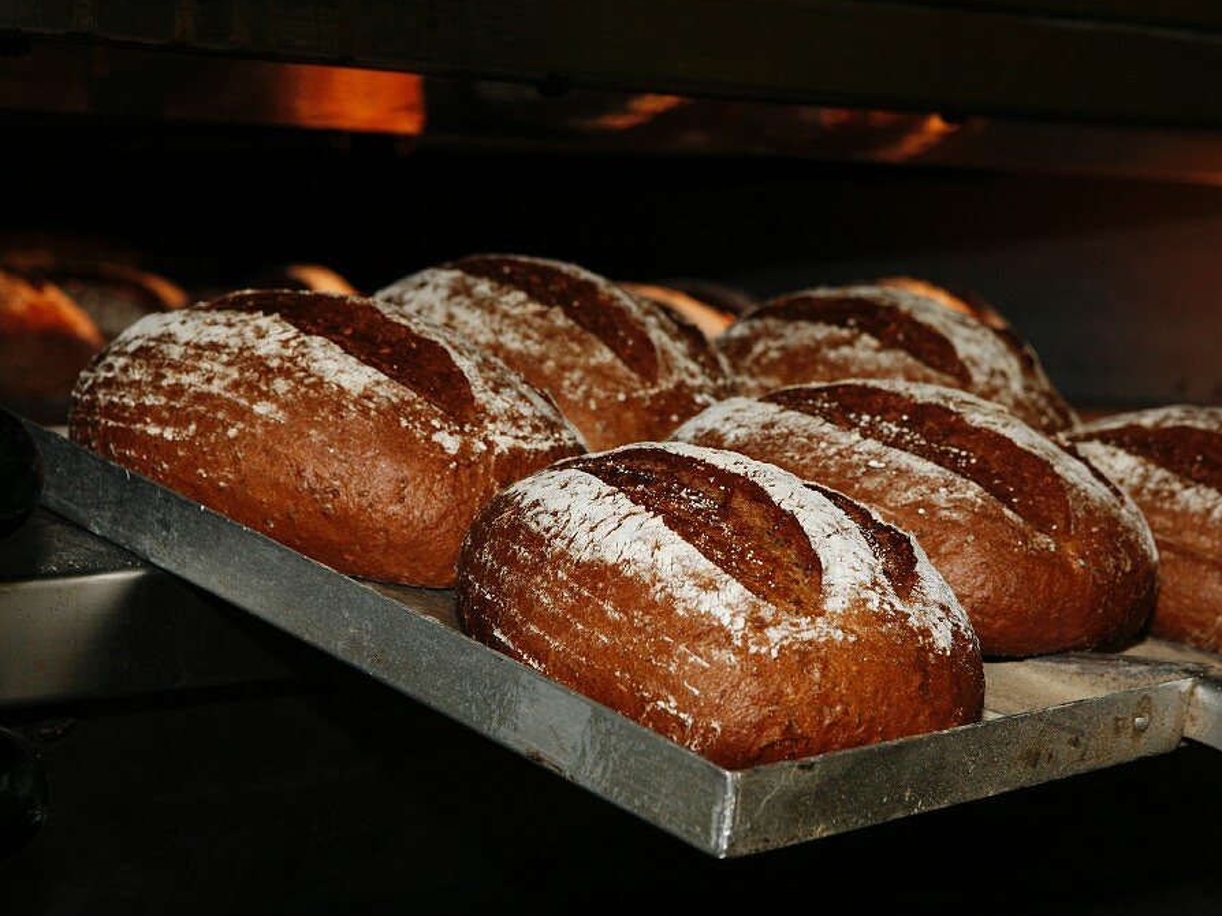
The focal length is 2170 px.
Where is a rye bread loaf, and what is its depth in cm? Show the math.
Location: (718, 602)
Opposite edges: (469, 539), (979, 674)
Size in the image = sqrt((979 - 469)**2 + (674 - 539)**2) = 528 px
Actual size ~ 22.0 cm
Distance from the camera = focal length * actual size / size in the image = 2170 * 22.0 / 528 = 90.4 cm
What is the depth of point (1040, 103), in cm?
126.9
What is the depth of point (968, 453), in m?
1.069
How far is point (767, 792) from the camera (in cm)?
79.3
